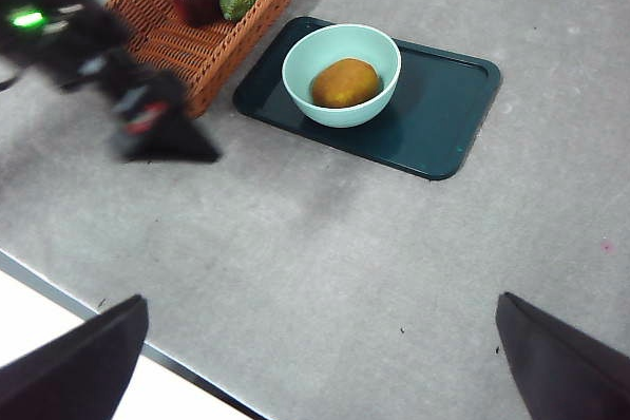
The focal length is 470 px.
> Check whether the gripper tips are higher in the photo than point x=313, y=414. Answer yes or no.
yes
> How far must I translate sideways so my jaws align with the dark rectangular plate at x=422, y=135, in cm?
10.3 cm to the right
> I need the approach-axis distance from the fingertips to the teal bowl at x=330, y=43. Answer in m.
0.436 m
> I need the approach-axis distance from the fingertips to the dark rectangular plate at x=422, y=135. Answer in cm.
37.2 cm
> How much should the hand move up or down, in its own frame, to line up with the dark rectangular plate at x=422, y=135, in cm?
4.8 cm down
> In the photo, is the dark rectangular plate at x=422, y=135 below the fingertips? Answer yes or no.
no
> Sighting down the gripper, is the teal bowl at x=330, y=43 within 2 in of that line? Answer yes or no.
yes
